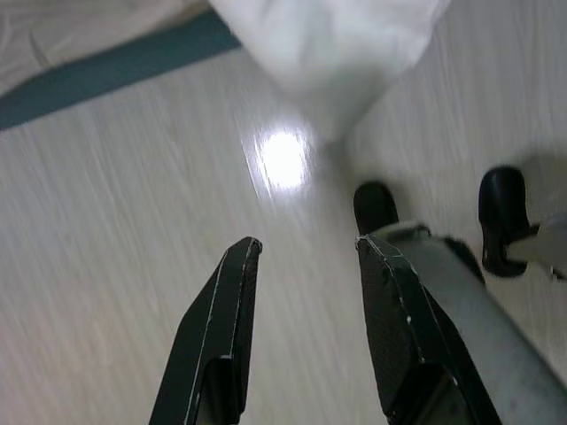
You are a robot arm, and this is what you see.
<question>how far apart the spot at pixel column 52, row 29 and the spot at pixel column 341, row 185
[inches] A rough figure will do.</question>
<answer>19 in</answer>
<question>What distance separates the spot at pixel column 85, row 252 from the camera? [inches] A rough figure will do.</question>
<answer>30 in</answer>
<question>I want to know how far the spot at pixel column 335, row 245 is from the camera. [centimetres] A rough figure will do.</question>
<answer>71 cm</answer>
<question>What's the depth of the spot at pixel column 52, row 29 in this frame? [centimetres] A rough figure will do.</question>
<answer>40 cm</answer>
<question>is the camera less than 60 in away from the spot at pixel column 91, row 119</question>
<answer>Yes</answer>
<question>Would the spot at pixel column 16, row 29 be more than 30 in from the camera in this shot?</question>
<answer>No</answer>
